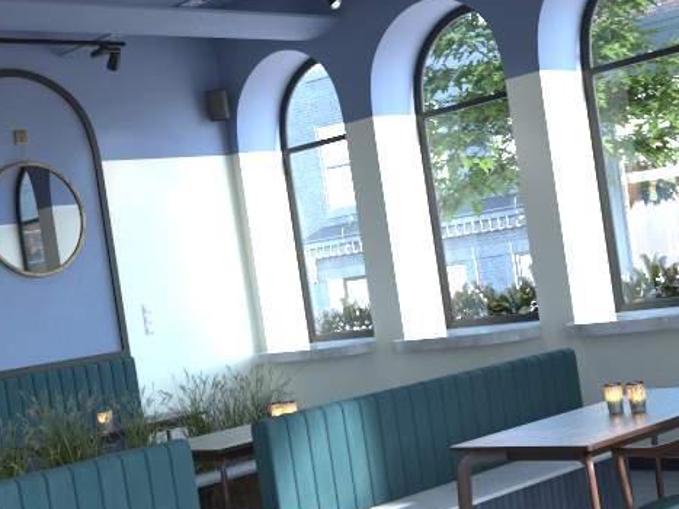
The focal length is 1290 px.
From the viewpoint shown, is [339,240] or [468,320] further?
[339,240]

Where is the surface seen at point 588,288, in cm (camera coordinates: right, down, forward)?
(168, 23, 867)

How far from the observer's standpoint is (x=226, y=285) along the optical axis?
35.4 feet

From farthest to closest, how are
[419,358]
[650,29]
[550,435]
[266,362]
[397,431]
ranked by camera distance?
[266,362]
[419,358]
[650,29]
[397,431]
[550,435]

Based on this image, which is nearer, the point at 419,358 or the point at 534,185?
the point at 534,185

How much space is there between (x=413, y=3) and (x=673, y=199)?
2363mm

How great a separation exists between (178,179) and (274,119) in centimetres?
110

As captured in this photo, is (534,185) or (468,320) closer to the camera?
(534,185)

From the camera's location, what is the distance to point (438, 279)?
32.9 ft

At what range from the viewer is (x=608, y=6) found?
8720mm

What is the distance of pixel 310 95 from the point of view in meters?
10.9

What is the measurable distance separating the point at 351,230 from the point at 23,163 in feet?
8.87

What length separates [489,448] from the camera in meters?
5.05

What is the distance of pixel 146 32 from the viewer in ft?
29.6

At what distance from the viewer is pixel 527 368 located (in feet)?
21.8

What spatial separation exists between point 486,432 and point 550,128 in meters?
2.88

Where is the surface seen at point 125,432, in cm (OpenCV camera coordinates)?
(-130, 109, 786)

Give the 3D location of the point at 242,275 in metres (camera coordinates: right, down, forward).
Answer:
(-0.82, 0.18, 10.91)

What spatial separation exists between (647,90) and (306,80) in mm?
3359

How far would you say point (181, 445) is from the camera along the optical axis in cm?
513

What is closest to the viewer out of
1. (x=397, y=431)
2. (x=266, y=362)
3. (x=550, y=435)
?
(x=550, y=435)

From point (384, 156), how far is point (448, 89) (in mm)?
707

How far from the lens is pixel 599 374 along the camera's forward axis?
8424 mm
